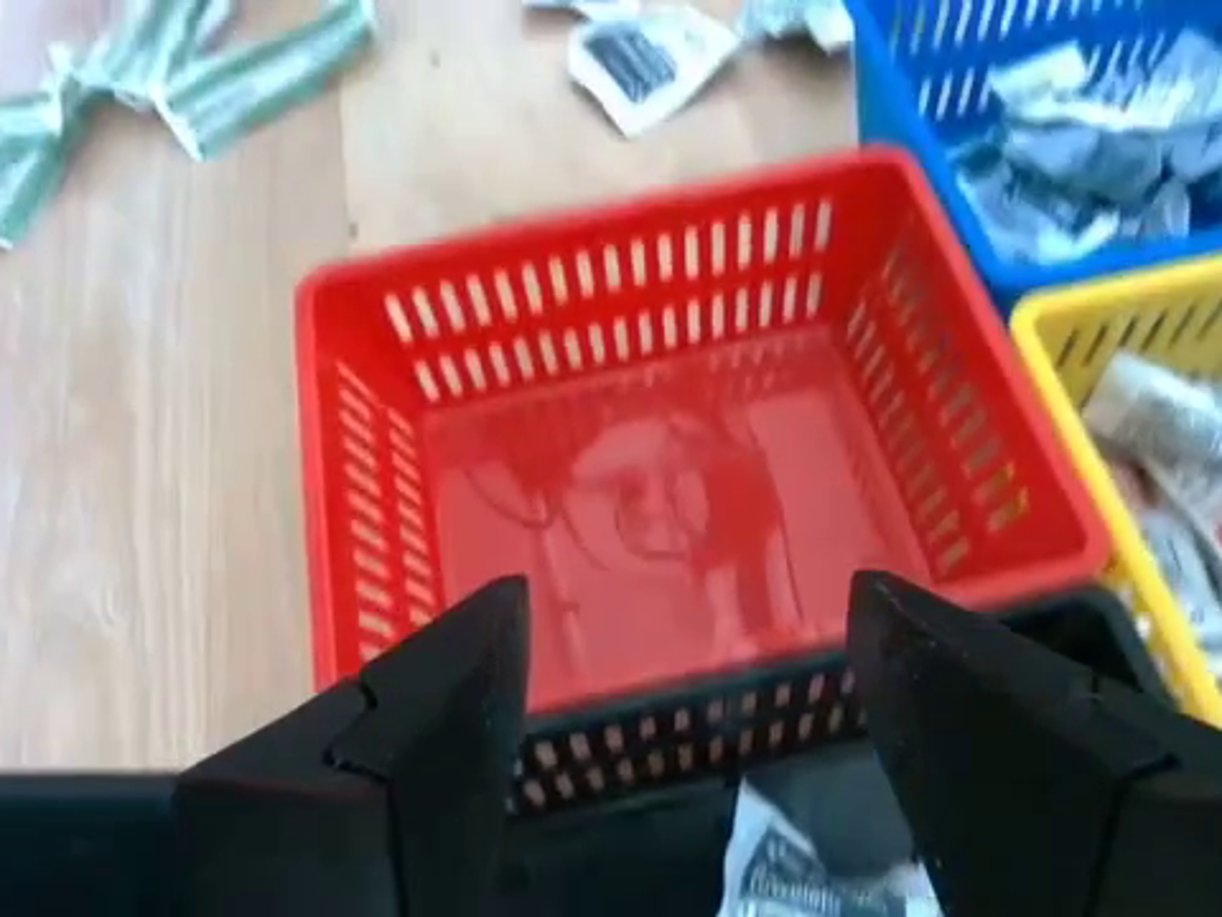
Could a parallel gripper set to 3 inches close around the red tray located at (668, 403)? no
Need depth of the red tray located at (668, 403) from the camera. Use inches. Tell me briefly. Around 9.3 inches.
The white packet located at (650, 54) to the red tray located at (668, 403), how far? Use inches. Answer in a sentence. I'd say 5.7 inches.
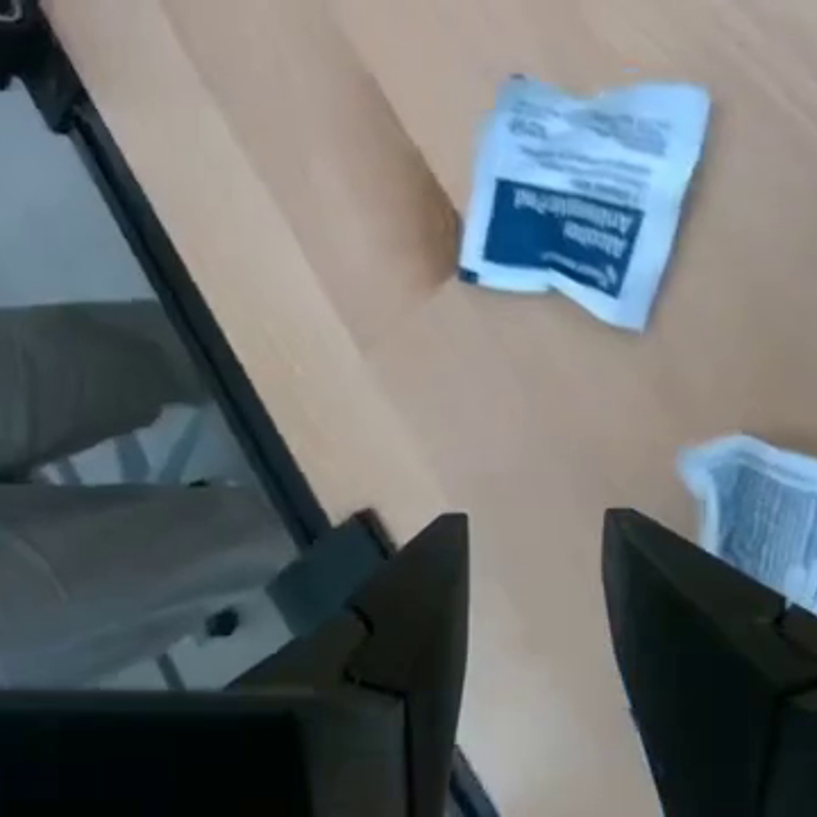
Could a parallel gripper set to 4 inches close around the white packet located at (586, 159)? yes
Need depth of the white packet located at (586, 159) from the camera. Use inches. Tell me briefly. Around 6.0 inches.
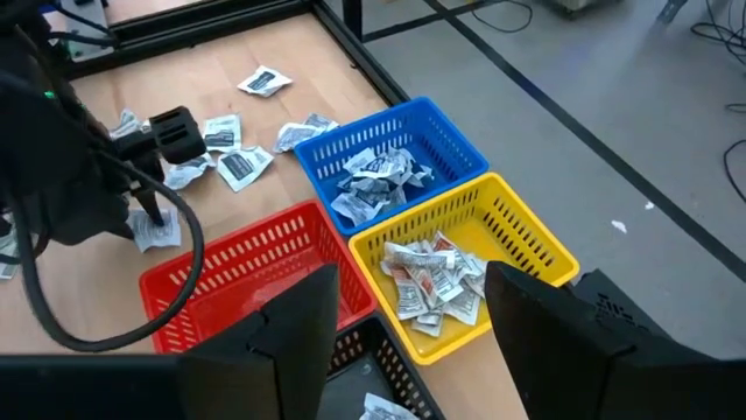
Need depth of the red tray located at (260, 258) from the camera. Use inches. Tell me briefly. Around 13.3 inches.
